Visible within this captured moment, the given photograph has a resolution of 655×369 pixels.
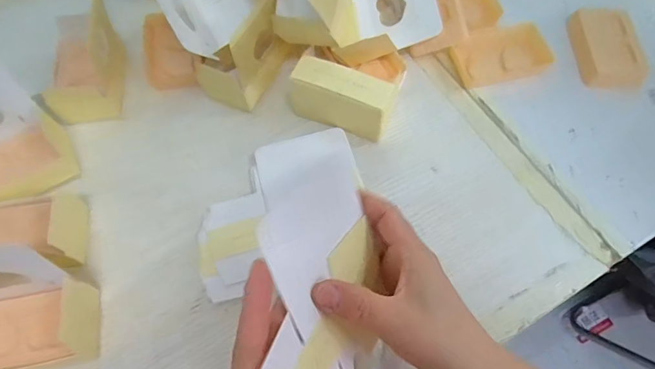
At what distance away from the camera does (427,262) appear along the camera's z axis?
0.914ft

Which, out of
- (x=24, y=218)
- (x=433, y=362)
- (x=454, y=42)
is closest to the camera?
(x=433, y=362)

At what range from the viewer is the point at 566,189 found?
42.9 centimetres

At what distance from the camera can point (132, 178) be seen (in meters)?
0.447

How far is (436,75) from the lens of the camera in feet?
1.615

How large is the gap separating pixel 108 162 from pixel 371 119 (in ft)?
0.890

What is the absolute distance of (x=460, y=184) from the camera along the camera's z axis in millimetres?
440

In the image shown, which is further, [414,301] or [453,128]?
[453,128]

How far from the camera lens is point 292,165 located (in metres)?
0.433

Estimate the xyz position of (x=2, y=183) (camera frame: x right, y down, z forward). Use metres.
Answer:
(-0.307, -0.001, 0.419)

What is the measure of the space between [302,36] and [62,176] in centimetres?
27.4

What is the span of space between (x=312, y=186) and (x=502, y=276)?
194mm

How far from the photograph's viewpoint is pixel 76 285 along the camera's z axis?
0.360 metres

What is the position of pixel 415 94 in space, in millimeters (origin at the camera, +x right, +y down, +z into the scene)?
(96, -98, 481)

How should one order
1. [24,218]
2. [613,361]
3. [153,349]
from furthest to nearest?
[613,361] > [24,218] > [153,349]

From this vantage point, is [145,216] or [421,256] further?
[145,216]

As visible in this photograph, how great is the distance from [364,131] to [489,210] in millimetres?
144

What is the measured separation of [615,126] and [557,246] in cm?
15.6

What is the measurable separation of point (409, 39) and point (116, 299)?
1.275 ft

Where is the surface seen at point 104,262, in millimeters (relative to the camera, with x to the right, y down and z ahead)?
(-204, 71, 407)

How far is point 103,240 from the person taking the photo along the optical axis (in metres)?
0.417

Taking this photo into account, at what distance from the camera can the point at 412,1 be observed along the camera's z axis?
1.563 ft

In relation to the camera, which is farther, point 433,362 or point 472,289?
point 472,289
